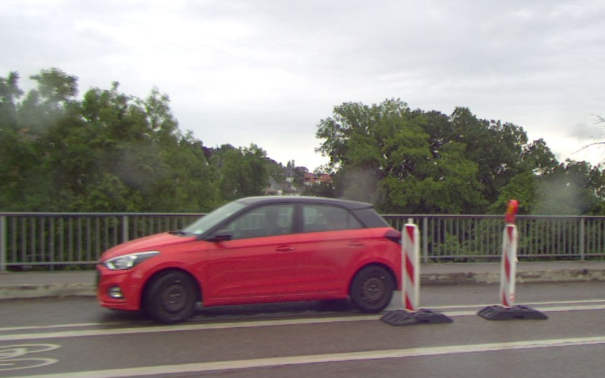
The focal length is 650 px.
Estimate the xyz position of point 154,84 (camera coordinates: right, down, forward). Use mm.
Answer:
(-7599, -5177, 34865)

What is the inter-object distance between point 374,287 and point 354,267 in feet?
1.40

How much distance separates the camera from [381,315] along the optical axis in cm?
799

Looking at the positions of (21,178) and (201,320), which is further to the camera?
(21,178)

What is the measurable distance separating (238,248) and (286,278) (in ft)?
2.26

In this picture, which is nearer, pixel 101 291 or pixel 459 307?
pixel 101 291

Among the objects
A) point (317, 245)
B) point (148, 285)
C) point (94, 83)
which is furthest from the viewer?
point (94, 83)

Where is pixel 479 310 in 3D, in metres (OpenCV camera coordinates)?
(2.30, 1.51, 8.20)

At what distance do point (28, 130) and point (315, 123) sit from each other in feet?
111

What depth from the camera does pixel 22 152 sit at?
30942mm

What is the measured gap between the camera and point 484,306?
8269 millimetres

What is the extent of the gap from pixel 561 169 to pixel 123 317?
67.7 meters

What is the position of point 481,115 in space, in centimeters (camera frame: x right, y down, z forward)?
(2096, -817, 7437)

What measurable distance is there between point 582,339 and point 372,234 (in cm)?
289

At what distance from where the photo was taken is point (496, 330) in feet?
26.0

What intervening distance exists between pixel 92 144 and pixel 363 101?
1191 inches

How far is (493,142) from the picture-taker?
6047 centimetres

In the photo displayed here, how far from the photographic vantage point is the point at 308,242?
8.24 metres

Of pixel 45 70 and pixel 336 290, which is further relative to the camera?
pixel 45 70

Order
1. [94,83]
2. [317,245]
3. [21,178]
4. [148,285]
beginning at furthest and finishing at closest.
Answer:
[94,83], [21,178], [317,245], [148,285]

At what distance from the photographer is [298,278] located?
8.17 meters

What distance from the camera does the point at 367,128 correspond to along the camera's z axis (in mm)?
57018

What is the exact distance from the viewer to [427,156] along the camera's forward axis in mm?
62341
